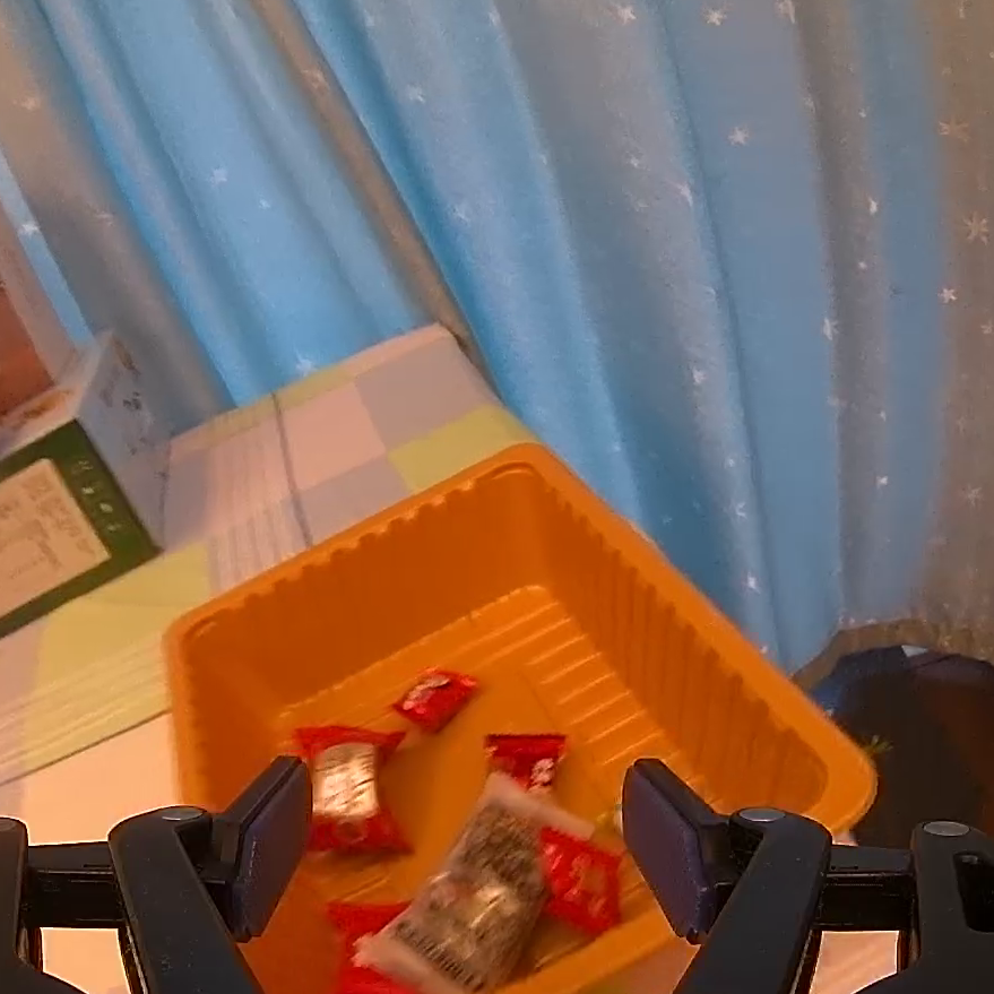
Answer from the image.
<question>Set the gripper width for the small red candy at (579, 870): how wide is it? Report lengths in mm.</question>
<answer>Best guess: 25 millimeters.</answer>
<question>which of the small red candy at (579, 870) and the orange tray does the camera see from farther away</question>
<answer>the orange tray</answer>
